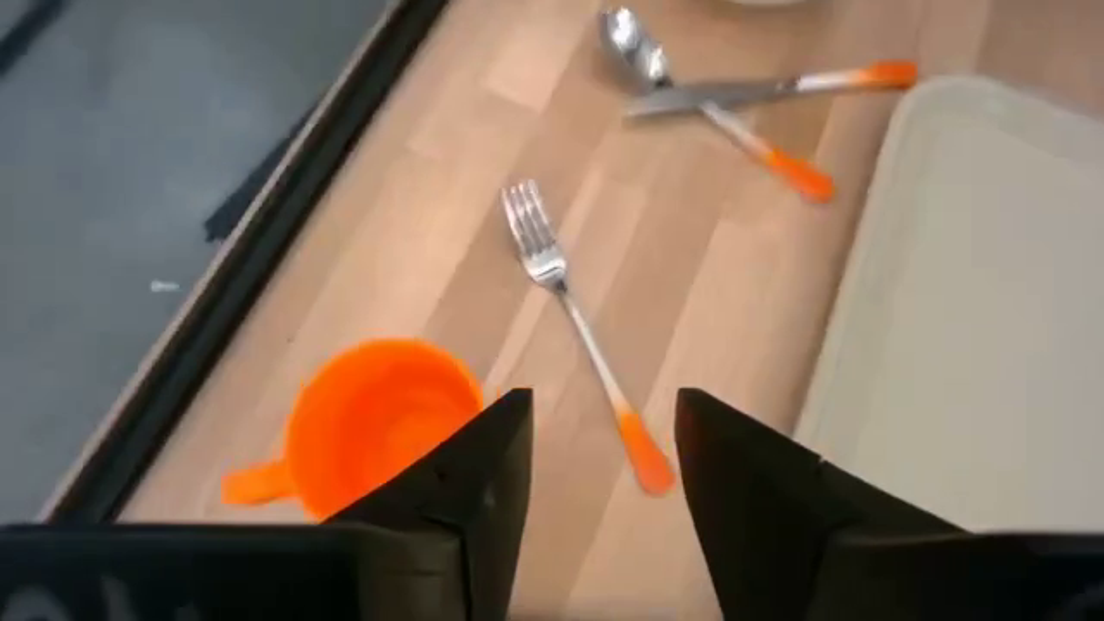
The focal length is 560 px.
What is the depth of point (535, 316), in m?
0.357
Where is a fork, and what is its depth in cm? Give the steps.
Pixel: (539, 249)
Edge pixels: (511, 186), (658, 494)
Size in pixels = sqrt((658 - 511)**2 + (494 - 186)**2) = 341 px
Physical size ~ 22.0 cm
Distance = focal length * physical size / size in pixels = 560 * 22.0 / 341 = 36.1 cm
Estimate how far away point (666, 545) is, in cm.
32.4
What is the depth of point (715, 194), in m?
0.390
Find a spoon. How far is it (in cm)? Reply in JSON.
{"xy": [630, 45], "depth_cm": 39.3}
